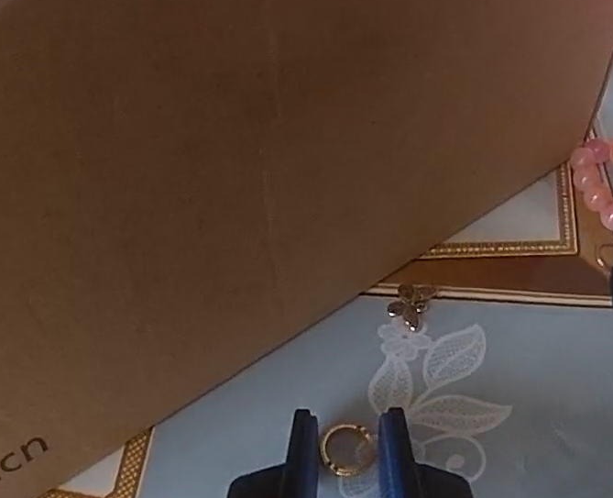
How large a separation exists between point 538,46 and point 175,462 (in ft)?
0.460

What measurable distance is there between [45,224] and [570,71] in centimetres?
14.9

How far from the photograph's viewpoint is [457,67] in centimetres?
11.8

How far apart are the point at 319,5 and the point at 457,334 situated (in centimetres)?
9.7

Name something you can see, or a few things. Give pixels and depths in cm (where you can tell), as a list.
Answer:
- pink bead bracelet (599, 188)
- gold flower charm (411, 307): 15.4 cm
- torn-rimmed cardboard box (156, 138): 8.3 cm
- small gold ring (347, 447)

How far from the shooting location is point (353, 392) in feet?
0.452

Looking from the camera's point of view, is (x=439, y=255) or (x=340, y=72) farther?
(x=439, y=255)

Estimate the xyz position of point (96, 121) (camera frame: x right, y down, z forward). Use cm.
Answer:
(-2.9, -1.8, 7.4)

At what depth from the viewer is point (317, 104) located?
100 mm

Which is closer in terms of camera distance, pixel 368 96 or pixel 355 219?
pixel 368 96

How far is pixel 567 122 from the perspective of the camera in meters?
0.174

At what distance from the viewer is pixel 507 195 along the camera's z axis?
0.178 metres

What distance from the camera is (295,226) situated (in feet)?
0.389

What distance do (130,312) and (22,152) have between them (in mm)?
42

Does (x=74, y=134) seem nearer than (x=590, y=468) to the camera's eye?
Yes

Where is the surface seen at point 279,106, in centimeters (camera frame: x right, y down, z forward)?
(-0.5, -2.4, 9.5)

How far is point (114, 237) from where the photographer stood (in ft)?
0.293

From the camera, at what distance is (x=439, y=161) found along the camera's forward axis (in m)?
0.138
